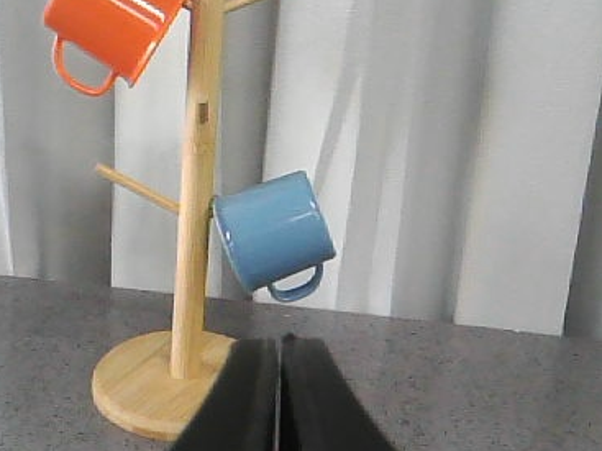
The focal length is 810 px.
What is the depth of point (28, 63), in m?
0.680
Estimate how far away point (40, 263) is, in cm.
76.0
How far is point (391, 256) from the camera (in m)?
0.713
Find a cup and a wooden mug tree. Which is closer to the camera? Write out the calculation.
Cup: pixel (271, 225), depth ≈ 52.9 cm
Wooden mug tree: pixel (155, 378), depth ≈ 58.5 cm
Comparison: 52.9 < 58.5
Closer to the camera: cup
